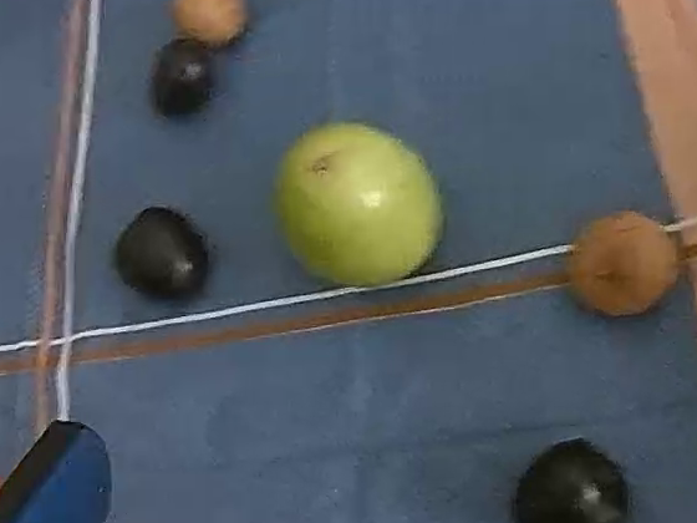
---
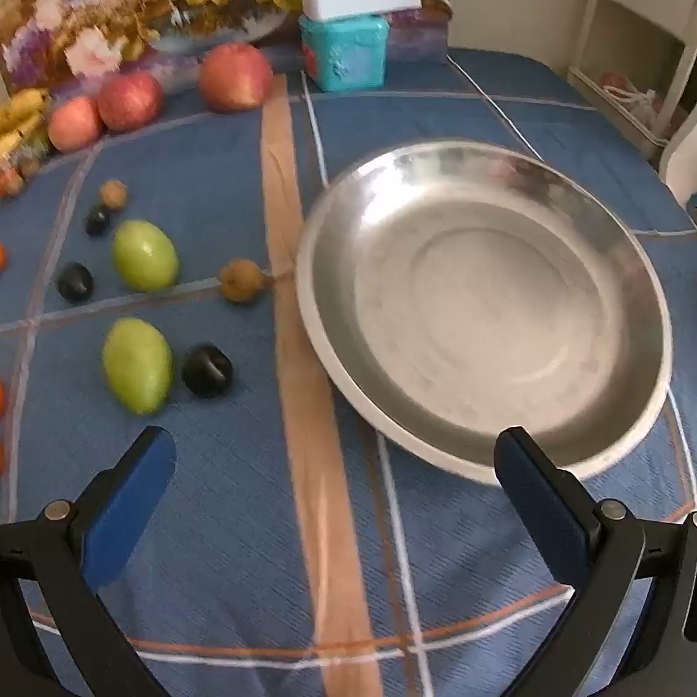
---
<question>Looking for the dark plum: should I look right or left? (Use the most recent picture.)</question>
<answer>Left</answer>
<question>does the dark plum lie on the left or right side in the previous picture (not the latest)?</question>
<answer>Right</answer>
